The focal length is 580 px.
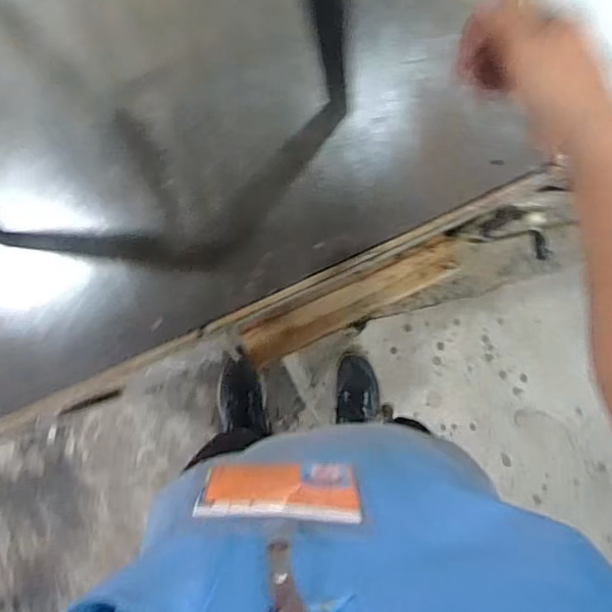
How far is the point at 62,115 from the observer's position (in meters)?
0.680

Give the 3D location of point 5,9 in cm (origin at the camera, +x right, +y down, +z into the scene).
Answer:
(-36.9, -36.6, 68.1)

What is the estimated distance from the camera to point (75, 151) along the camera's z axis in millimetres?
676

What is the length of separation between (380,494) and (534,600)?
103 millimetres

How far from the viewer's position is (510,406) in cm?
133.3

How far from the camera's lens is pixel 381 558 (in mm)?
295

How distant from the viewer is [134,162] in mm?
677

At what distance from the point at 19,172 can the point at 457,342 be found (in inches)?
38.75

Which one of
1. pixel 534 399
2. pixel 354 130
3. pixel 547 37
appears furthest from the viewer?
pixel 534 399

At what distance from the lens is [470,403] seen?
1.337 metres

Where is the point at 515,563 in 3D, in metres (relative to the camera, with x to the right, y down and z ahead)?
(0.099, 0.119, 0.287)

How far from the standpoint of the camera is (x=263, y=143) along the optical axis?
2.169 ft

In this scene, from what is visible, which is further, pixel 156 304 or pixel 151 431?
pixel 151 431

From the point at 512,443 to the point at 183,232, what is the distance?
3.222ft

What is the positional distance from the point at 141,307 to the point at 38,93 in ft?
0.954

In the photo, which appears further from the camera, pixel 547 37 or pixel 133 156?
pixel 133 156

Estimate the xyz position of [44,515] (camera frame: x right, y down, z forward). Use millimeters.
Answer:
(-548, 430, 1312)

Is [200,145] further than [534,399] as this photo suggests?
No

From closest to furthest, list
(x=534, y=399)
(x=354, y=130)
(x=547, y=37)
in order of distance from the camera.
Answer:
(x=547, y=37) < (x=354, y=130) < (x=534, y=399)

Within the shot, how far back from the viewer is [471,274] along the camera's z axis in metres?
1.390

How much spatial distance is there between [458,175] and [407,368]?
2.410ft

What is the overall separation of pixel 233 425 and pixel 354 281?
0.511 m

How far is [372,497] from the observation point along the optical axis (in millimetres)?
343
